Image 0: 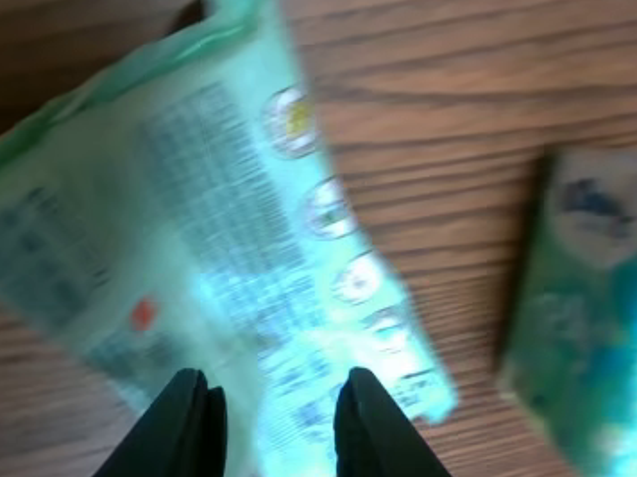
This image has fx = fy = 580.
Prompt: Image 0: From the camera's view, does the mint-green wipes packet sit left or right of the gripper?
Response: left

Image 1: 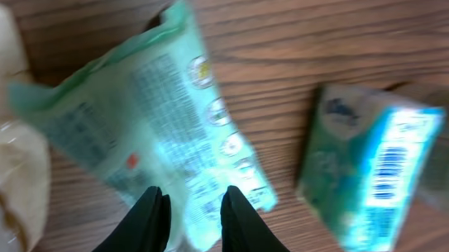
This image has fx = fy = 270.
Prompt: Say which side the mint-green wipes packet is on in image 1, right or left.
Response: left

